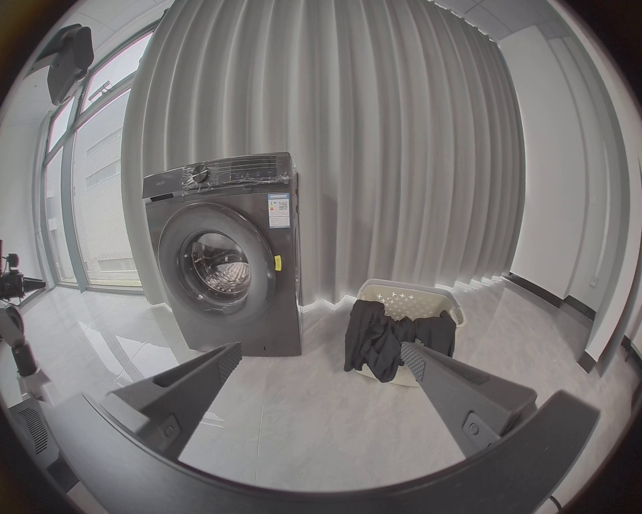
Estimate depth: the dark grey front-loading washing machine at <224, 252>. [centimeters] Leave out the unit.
65.2
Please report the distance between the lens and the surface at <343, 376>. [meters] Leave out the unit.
0.648
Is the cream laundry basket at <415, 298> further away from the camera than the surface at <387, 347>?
Yes.
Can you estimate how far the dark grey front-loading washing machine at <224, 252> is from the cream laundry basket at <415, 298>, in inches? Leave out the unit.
32.8
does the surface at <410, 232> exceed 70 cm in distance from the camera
Yes.
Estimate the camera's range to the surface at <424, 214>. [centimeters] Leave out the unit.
103.3
